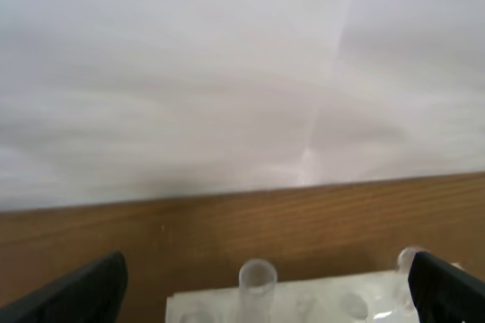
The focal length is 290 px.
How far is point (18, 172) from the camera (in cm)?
26.3
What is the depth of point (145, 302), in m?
0.24
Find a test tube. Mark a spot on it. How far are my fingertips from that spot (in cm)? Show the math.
Where the fingertips would meet: at (266, 269), depth ≈ 9.6 cm
Test tube: at (257, 304), depth ≈ 15.7 cm
Ahead = object depth - fingertip depth = 15.7 - 9.6 = 6.1 cm
Right of the fingertips ≈ -0.5 cm
Down from the fingertips ≈ 4.1 cm
Distance = sqrt(ahead^2 + right^2 + down^2) = sqrt(6.1^2 + (-0.5)^2 + 4.1^2) = 7.4 cm
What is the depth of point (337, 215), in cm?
32.1
